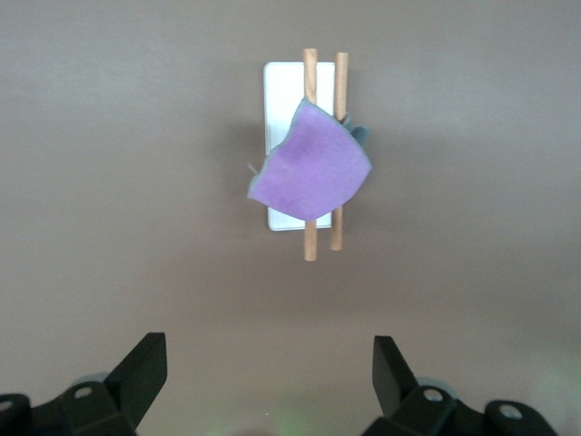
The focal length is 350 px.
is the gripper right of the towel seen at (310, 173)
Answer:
no
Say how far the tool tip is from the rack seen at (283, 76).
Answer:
Looks like 41.2 centimetres.
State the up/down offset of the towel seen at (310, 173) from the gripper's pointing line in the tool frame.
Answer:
Move 9.5 centimetres up.
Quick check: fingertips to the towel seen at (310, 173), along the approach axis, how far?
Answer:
Estimated 24.2 centimetres.
